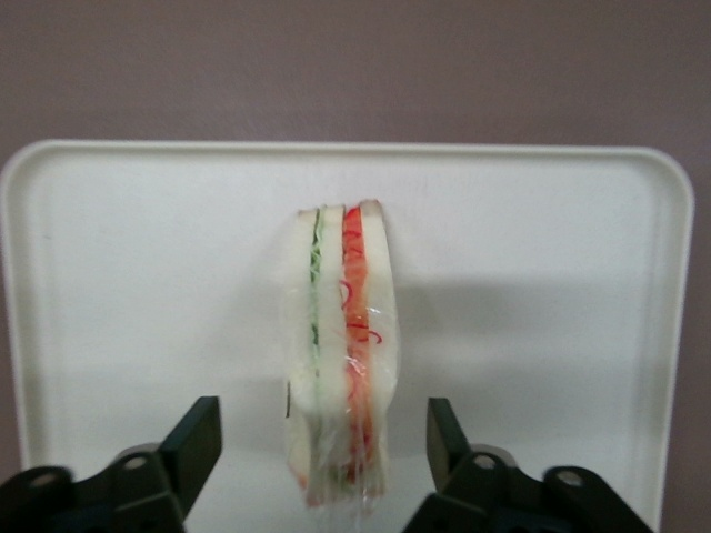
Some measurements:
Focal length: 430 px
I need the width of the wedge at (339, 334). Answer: 2.0 inches.
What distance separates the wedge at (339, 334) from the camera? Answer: 7.6 inches.
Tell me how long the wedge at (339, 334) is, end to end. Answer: 5.9 inches.
